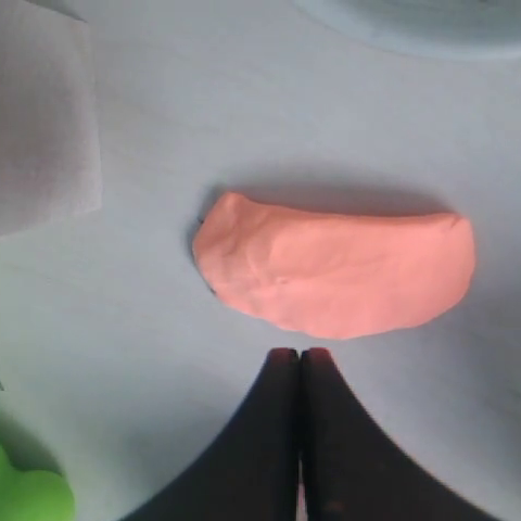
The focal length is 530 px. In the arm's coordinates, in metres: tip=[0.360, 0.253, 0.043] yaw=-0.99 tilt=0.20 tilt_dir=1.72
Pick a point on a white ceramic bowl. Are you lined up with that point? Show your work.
White ceramic bowl: at (464, 29)
Spot straight below the gripper: (327, 299)
Gap right in the image ≈ 0.029 m
Gap up in the image ≈ 0.078 m
Image right, in the arm's axes = (cos(yaw), sin(yaw)) = (cos(-0.99), sin(-0.99)) = (0.549, -0.836)
Image up, in the arm's axes = (-sin(yaw), cos(yaw)) = (0.836, 0.549)
Move = gap right × image right + gap up × image up = 0.029 × (0.549, -0.836) + 0.078 × (0.836, 0.549) = (0.081, 0.019) m
Target = tip + move = (0.360, 0.253) + (0.081, 0.019) = (0.441, 0.272) m
Length of the move = √(0.081² + 0.019²) = 0.083 m
Lined up (within 0.02 m)? 0.083 ≥ 0.02, so no
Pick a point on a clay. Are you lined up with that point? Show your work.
Clay: at (326, 276)
Spot straight below the gripper: (327, 299)
Gap right in the image ≈ -0.002 m
Gap up in the image ≈ 0.008 m
Image right, in the arm's axes = (cos(yaw), sin(yaw)) = (cos(-0.99), sin(-0.99)) = (0.549, -0.836)
Image up, in the arm's axes = (-sin(yaw), cos(yaw)) = (0.836, 0.549)
Move = gap right × image right + gap up × image up = -0.002 × (0.549, -0.836) + 0.008 × (0.836, 0.549) = (0.006, 0.006) m
Target = tip + move = (0.360, 0.253) + (0.006, 0.006) = (0.366, 0.259) m
Length of the move = √(0.006² + 0.006²) = 0.008 m
Lined up (within 0.02 m)? 0.008 < 0.02, so yes
